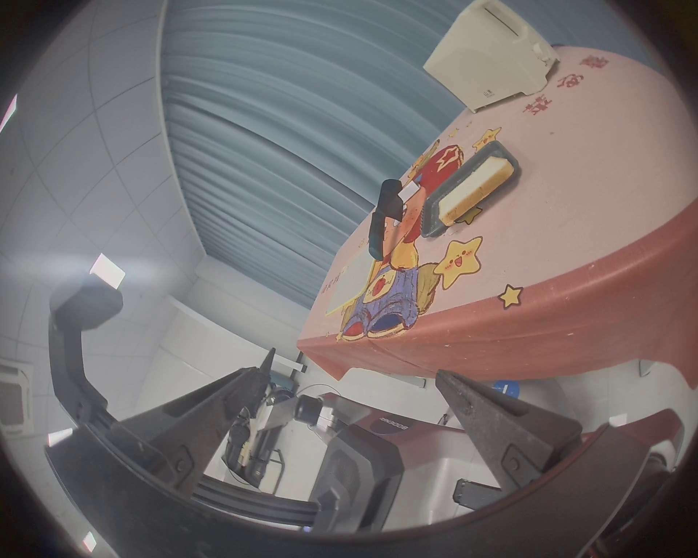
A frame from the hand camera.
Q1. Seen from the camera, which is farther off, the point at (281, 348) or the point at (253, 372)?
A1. The point at (281, 348) is the farther one.

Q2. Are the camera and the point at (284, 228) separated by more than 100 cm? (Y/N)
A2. Y

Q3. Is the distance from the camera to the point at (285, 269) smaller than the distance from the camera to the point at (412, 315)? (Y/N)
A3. N

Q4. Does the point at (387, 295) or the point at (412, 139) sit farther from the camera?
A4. The point at (412, 139) sits farther back.

